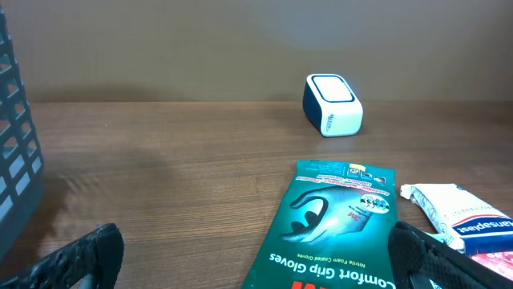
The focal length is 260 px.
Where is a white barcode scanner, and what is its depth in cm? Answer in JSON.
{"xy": [332, 105], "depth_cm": 47.9}
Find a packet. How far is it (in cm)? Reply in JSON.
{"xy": [325, 249], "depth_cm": 25.8}
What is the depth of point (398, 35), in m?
0.60
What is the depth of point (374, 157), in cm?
45.3
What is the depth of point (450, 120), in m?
0.62
